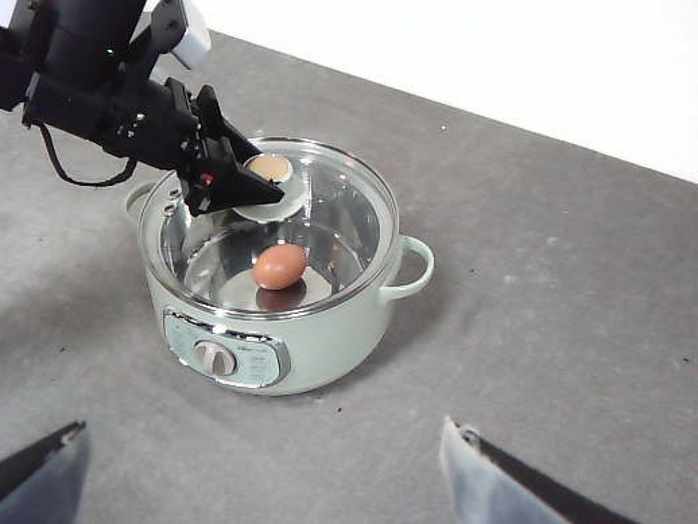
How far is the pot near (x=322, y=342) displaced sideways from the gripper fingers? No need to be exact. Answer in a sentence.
The TCP must translate sideways to align with the pot near (x=322, y=342), by 4 cm right.

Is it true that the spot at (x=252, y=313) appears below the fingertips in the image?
No.

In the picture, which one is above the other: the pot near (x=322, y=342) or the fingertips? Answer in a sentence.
The pot near (x=322, y=342) appears above the fingertips in the picture.

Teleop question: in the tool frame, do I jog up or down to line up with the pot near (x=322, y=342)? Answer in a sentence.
For pointing at the pot near (x=322, y=342), the required vertical shift in the gripper's frame is down.

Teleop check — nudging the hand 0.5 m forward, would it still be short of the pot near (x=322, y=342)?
no

